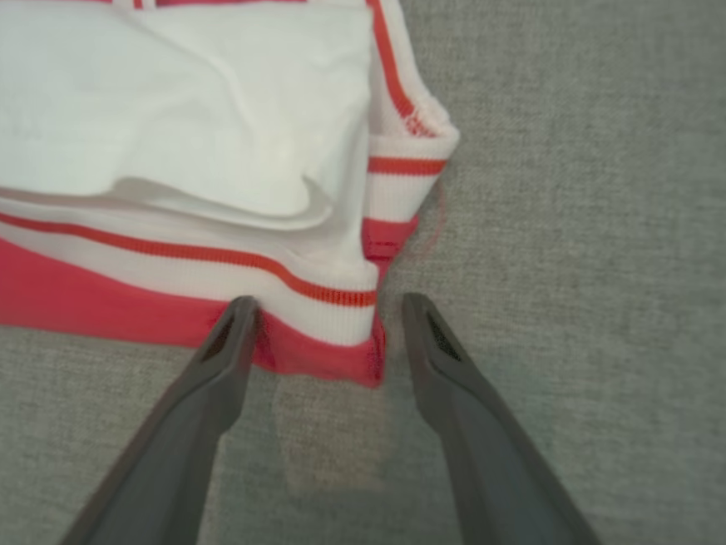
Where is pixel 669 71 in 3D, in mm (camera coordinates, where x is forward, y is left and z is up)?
(107, -75, 49)

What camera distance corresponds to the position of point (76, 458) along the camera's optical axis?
9.9cm

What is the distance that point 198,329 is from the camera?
0.102 meters

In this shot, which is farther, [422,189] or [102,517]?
[422,189]

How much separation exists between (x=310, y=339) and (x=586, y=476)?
0.067 metres

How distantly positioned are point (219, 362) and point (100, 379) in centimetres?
4.9

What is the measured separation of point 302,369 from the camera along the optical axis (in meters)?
0.098

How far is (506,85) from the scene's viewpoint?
0.353 feet

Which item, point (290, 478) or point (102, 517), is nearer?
point (102, 517)

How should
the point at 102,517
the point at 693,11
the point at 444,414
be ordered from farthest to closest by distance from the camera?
1. the point at 693,11
2. the point at 444,414
3. the point at 102,517

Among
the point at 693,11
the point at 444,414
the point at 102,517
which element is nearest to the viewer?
the point at 102,517

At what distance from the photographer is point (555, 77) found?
0.107 m

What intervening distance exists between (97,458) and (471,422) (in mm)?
95

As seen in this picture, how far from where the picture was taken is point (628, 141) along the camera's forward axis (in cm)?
10.4

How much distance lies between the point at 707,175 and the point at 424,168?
0.065 metres

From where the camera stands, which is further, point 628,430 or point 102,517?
point 628,430

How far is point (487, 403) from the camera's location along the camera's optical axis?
7.5 centimetres

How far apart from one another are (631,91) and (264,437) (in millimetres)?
123

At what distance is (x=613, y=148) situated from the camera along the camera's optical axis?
104mm

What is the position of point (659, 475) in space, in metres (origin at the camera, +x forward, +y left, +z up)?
(0.092, -0.062, -0.043)

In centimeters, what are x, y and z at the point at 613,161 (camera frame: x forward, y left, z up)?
(10.3, -5.8, 2.6)

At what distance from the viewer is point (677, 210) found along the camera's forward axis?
0.101 metres

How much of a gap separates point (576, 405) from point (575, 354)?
1.1 cm
